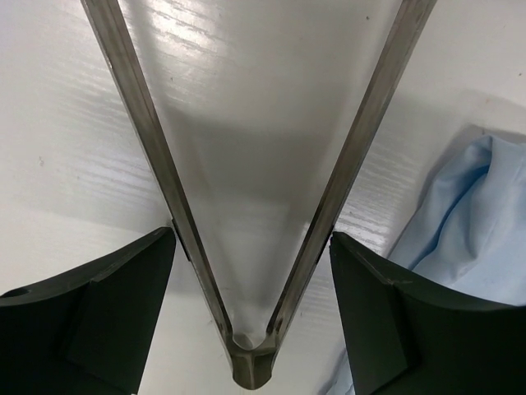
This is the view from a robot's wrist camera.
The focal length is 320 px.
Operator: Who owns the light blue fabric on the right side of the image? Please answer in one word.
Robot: Unknown
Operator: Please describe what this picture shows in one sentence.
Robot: A close-up view shows a V-shaped metallic object, resembling the joined end of a pair of tongs, between two black gripper fingers above a pale, glossy surface, with a crumpled light blue cloth on the right.
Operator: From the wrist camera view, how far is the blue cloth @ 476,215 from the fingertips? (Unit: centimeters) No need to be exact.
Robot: ~9 cm
